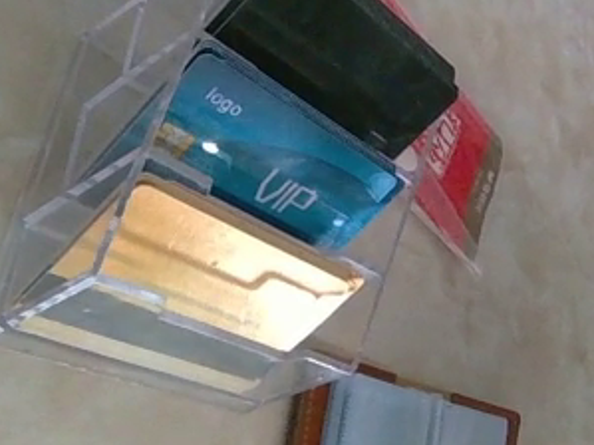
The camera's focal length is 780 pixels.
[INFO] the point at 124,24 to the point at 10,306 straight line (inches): 3
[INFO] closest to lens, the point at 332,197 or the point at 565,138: point at 332,197
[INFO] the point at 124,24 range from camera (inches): 9
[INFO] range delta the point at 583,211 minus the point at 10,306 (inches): 11
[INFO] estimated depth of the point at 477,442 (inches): 15
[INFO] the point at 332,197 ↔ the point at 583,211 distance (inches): 12
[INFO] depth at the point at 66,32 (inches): 9
